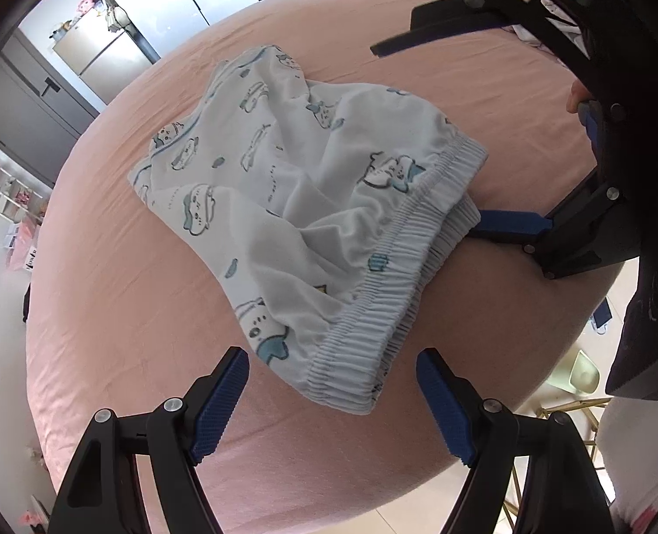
Q1. Which has the larger depth value, the spot at pixel [488, 130] or the spot at pixel [296, 255]?
A1. My answer is the spot at pixel [488, 130].

Q2. Is the spot at pixel [168, 317] further back in the scene than the spot at pixel [424, 113]?
A2. Yes

Q3. What's the z-distance of the spot at pixel [309, 199] from the camera?
A3. I'd say 14.5 cm.

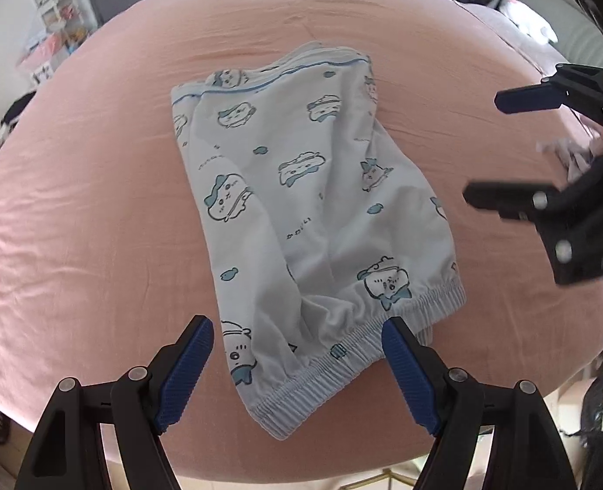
Q4. Which has the larger depth value, the spot at pixel [74, 236] or the spot at pixel [112, 68]?
A4. My answer is the spot at pixel [112, 68].

Q5. Is the spot at pixel [81, 376] further back in the scene than the spot at pixel [478, 224]?
A5. No

Q6. What's the z-distance of the spot at pixel [187, 305] from the camera?
A6. I'd say 18.2 cm.

